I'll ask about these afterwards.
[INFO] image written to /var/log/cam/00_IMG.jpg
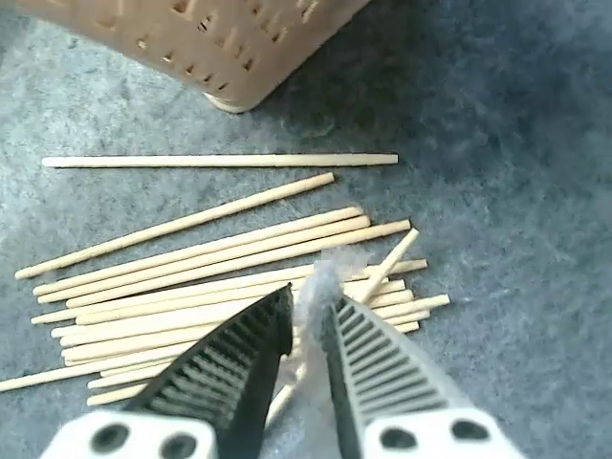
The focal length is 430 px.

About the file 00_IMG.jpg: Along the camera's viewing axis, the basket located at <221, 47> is 15 centimeters out.
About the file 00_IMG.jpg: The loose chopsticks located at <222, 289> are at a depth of 22 centimeters.
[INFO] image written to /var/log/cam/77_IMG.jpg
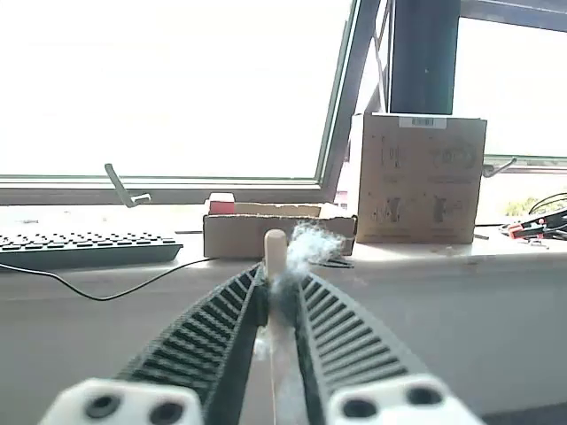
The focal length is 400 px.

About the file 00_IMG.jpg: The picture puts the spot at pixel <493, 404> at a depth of 20 centimeters.
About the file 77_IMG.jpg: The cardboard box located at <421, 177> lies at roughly 55 centimeters from the camera.
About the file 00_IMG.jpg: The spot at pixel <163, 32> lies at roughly 12 centimeters from the camera.
